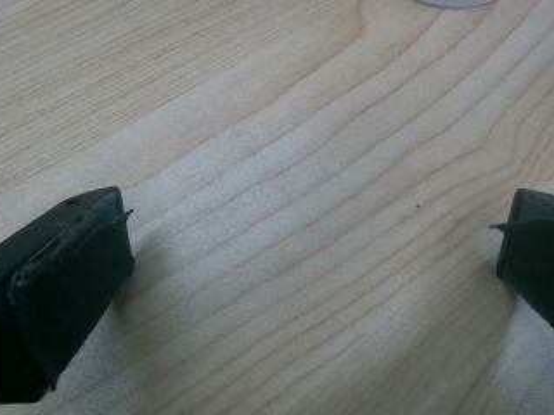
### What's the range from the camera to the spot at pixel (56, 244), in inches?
Roughly 2.5in.

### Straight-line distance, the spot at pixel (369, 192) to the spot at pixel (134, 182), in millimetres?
Around 65mm.

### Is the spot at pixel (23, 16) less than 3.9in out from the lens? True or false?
False

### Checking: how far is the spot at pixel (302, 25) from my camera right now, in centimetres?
The camera is 12.7cm from the spot at pixel (302, 25).

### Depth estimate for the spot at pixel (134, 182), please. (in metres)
It's 0.106m away.

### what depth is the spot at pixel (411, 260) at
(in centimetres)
9.6cm.

